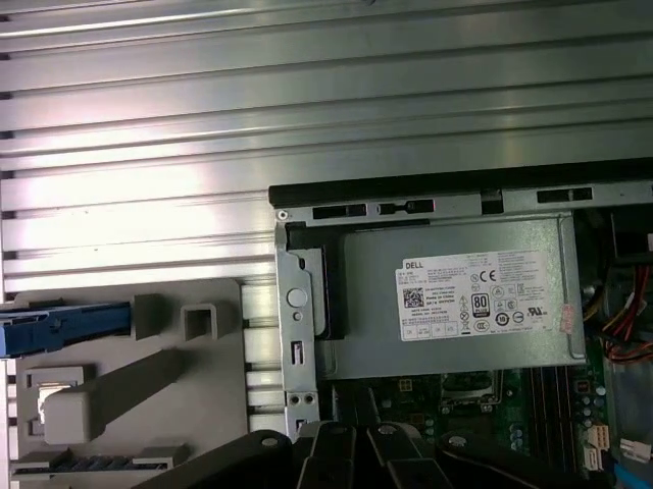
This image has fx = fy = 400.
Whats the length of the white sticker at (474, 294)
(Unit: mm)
77
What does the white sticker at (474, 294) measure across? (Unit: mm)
43
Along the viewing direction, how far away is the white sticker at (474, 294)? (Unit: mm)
209
